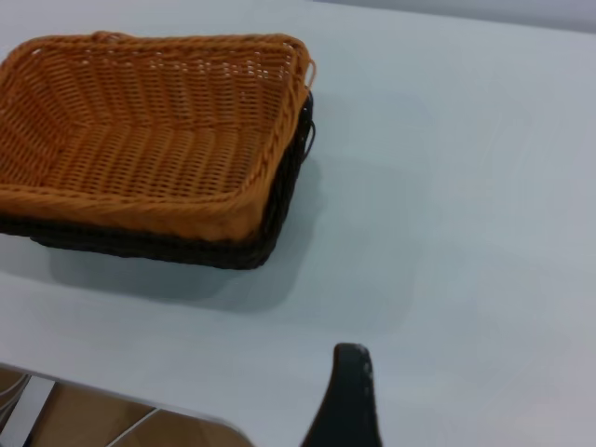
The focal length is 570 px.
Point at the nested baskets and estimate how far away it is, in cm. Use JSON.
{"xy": [149, 141], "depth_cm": 60.4}
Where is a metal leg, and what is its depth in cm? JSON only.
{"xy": [29, 410], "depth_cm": 129.8}
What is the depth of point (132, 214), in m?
0.441
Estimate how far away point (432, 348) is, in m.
0.485
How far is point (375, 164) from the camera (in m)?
0.600
